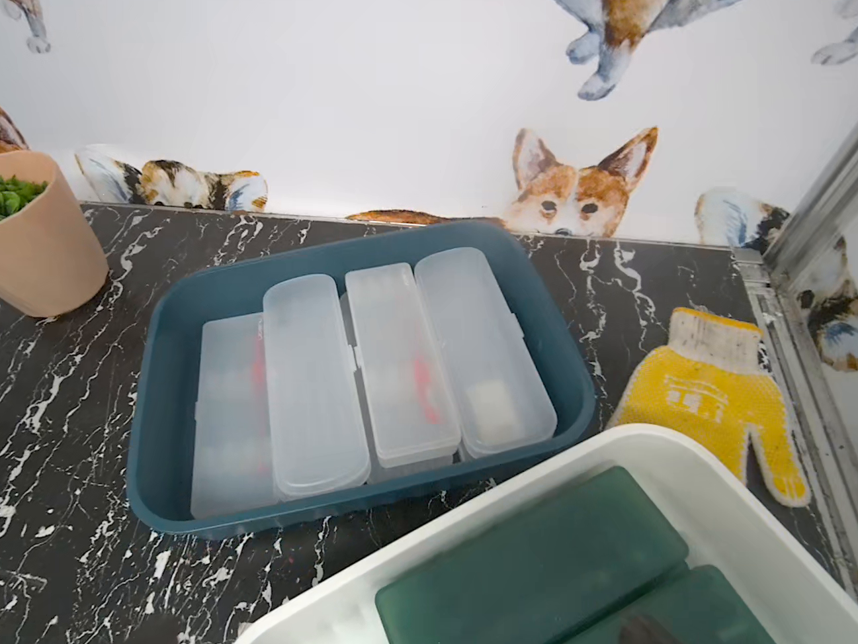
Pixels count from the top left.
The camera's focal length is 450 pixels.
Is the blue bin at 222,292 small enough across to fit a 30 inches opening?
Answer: yes
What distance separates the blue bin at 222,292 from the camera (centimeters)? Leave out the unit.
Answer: 45.1
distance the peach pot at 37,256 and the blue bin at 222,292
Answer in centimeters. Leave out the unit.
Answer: 18.8
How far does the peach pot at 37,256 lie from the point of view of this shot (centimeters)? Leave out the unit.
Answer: 44.8
